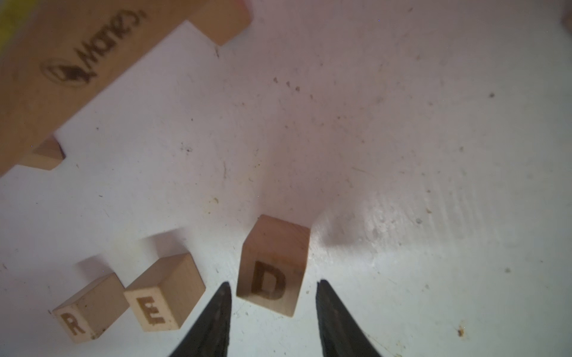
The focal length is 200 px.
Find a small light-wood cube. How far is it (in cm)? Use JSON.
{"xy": [164, 294], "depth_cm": 11.6}
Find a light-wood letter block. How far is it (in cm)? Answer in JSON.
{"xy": [88, 313], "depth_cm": 14.7}
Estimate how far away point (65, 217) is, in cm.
16.3
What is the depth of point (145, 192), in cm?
13.6
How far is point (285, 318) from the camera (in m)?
0.137
